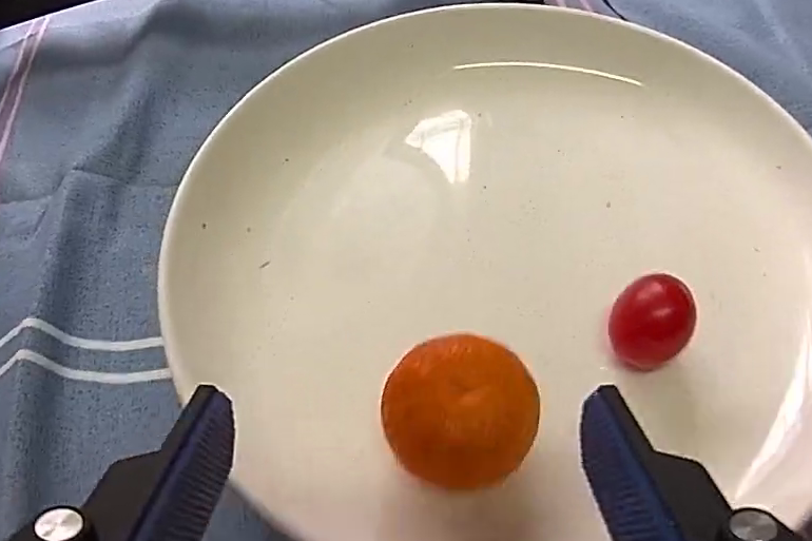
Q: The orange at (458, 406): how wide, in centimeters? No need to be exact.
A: 4 centimeters
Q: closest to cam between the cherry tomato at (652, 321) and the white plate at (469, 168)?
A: The cherry tomato
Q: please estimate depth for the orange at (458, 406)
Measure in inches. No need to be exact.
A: 6 inches
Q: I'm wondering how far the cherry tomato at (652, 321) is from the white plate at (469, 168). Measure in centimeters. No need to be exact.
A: 10 centimeters
